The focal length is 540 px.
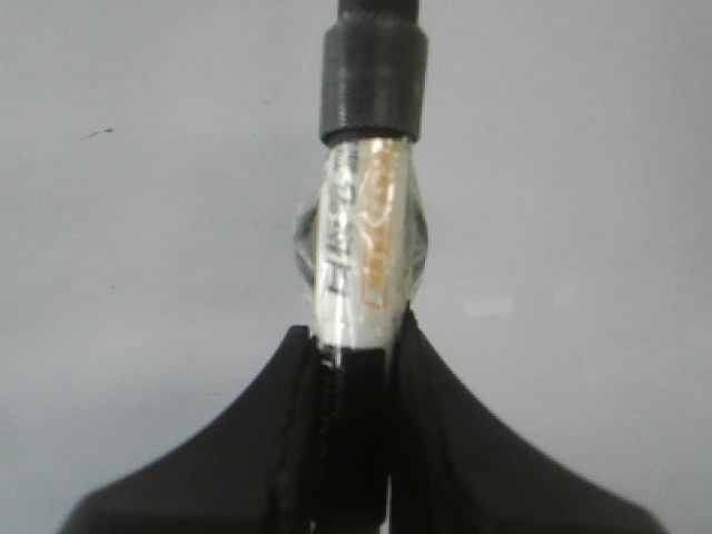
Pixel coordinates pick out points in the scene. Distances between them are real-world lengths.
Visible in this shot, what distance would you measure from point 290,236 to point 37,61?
0.339 feet

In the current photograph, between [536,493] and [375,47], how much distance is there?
3.05 inches

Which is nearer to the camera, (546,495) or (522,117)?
(546,495)

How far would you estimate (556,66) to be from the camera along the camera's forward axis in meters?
0.194

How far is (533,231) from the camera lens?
0.735 ft

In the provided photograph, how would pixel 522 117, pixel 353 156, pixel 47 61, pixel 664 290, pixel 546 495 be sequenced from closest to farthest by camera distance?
pixel 546 495
pixel 353 156
pixel 47 61
pixel 522 117
pixel 664 290

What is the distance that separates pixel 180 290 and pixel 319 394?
13.4 cm

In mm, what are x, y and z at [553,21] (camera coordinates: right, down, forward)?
(67, -75, 188)

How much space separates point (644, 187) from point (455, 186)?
0.077 m

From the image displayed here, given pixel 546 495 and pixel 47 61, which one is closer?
pixel 546 495

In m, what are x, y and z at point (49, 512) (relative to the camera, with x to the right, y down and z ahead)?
(-0.153, 0.135, 0.273)

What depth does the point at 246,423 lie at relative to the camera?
8.0 centimetres

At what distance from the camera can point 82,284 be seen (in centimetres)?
21.8

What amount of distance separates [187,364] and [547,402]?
172 millimetres

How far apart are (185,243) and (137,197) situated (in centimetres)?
2.4

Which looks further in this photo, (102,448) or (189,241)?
(102,448)

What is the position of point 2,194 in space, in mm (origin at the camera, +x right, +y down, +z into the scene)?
(-128, -17, 199)

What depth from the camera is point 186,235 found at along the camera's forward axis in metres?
0.212

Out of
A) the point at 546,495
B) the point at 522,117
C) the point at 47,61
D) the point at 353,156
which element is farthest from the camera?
the point at 522,117

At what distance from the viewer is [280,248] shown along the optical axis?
0.218 meters

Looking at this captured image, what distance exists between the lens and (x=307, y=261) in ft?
0.378

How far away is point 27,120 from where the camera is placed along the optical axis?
18.8 cm

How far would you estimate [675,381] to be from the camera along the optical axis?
0.271 meters
